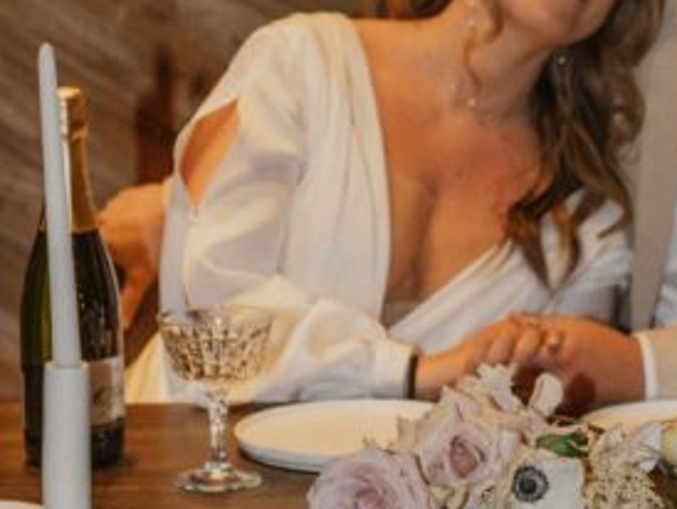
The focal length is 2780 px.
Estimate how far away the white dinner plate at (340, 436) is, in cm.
263.3
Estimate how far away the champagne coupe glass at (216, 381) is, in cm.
243.0
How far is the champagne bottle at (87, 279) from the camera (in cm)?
263.8
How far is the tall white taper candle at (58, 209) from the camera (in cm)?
232.6
